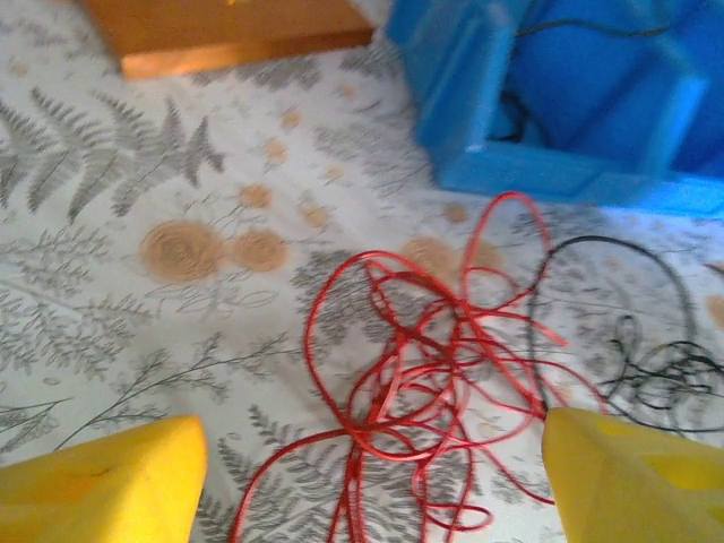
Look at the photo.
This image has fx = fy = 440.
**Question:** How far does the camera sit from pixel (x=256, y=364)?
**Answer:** 215 millimeters.

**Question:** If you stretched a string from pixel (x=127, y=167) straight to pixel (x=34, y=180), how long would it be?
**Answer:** 45 millimeters.

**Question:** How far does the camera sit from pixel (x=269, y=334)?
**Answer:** 226 millimeters.

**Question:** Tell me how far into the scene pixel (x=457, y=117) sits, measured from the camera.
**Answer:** 277 millimeters.

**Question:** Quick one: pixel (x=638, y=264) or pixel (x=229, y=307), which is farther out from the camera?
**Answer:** Pixel (x=638, y=264).

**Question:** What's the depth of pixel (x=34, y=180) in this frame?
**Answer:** 230 millimeters.

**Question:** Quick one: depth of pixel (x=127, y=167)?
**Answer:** 251 millimeters.

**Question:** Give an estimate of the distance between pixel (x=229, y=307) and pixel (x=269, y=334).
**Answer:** 25 millimeters.

